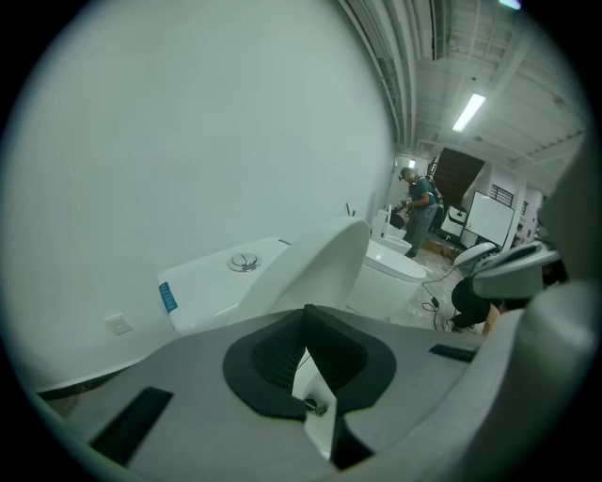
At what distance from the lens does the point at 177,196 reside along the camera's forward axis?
357 millimetres

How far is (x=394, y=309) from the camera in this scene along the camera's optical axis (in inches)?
34.25

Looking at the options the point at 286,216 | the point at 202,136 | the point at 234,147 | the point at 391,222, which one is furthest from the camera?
the point at 391,222

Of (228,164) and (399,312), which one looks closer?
(228,164)

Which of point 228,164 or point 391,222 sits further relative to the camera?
point 391,222

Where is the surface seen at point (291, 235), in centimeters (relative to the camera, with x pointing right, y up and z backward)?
(-7.8, 2.3, -92.2)

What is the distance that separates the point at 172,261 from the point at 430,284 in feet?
8.114

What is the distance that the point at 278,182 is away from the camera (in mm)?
688

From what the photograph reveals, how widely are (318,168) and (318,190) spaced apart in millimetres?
161

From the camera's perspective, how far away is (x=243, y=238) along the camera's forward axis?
633mm

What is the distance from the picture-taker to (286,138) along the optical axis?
61.5 centimetres

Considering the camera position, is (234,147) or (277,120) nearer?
(234,147)

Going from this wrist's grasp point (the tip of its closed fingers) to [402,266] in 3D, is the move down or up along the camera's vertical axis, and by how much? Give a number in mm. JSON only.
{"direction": "down", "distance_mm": 126}

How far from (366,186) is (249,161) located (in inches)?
71.08

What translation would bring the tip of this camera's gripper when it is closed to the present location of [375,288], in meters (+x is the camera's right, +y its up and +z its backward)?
(0.483, -0.280, -0.764)

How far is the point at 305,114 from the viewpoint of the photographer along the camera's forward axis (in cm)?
63.4

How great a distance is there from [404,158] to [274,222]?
4967mm

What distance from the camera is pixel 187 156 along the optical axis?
13.29 inches

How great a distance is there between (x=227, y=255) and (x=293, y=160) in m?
0.630

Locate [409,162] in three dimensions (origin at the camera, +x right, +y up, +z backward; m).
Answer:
(3.323, 2.408, -3.513)

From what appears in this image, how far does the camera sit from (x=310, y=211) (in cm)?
100.2

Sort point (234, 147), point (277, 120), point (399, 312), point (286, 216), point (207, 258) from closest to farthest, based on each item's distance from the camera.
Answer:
point (207, 258) < point (234, 147) < point (277, 120) < point (286, 216) < point (399, 312)

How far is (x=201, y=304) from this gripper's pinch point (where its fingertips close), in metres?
0.165

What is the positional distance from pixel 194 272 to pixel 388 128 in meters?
3.262

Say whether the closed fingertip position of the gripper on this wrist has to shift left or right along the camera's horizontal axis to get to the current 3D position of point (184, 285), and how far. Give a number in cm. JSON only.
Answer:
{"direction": "left", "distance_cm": 19.9}

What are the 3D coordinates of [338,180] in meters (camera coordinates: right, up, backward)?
(0.308, 0.520, -1.179)

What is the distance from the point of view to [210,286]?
0.653 ft
